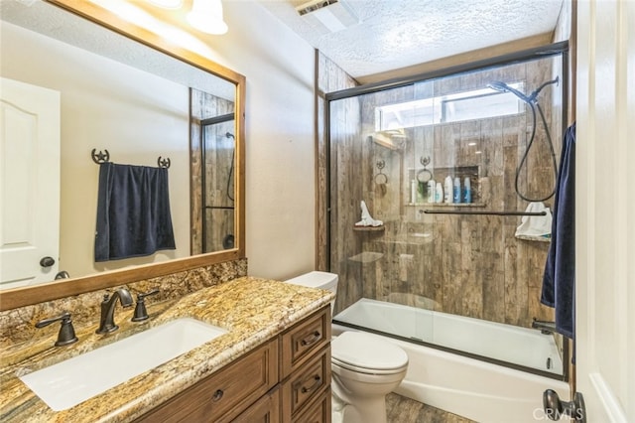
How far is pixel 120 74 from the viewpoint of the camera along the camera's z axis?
3.78 ft

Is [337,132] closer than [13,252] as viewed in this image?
No

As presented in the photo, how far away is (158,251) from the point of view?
4.15ft

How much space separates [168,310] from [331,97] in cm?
202

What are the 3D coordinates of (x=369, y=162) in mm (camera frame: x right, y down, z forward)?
(515, -486, 2924)

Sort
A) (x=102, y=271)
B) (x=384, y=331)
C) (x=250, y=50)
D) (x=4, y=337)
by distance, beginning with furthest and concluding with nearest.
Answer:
1. (x=384, y=331)
2. (x=250, y=50)
3. (x=102, y=271)
4. (x=4, y=337)

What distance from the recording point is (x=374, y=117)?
109 inches

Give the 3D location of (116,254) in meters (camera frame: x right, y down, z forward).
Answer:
(-0.77, 0.17, 1.13)

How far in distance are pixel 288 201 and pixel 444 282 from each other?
1720mm

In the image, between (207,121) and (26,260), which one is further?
(207,121)

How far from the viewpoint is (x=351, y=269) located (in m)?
2.83

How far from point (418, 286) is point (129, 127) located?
2576mm

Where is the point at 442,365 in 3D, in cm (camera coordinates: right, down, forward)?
(81, 101, 193)

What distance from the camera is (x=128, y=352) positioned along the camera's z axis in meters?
0.94

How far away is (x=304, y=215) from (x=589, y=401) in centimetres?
180

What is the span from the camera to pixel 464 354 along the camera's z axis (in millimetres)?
1937

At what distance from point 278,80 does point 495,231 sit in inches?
86.3

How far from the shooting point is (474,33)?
7.12ft

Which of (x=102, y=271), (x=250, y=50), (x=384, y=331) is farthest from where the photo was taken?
(x=384, y=331)

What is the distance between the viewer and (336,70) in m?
2.64

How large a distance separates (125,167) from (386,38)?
1.98 m

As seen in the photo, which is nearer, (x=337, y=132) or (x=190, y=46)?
(x=190, y=46)

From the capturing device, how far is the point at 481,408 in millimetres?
1793
